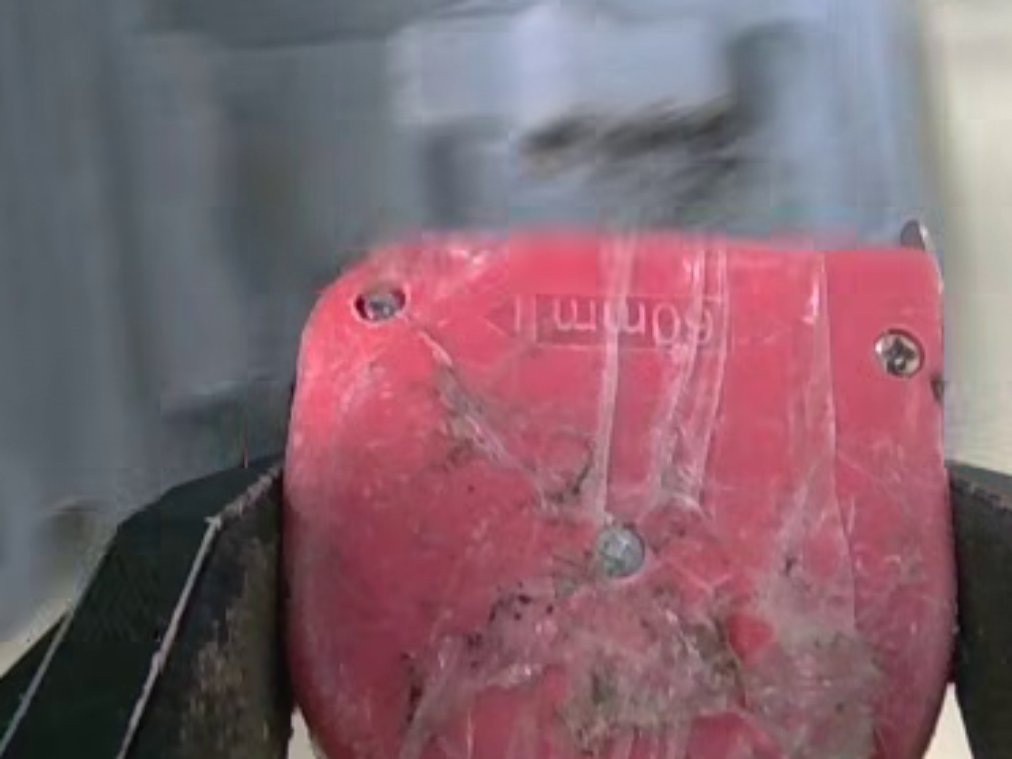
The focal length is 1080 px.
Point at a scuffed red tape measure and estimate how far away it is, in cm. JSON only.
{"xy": [621, 572], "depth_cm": 8.6}
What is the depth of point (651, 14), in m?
0.158
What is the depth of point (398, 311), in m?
0.093
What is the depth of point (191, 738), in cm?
6.7
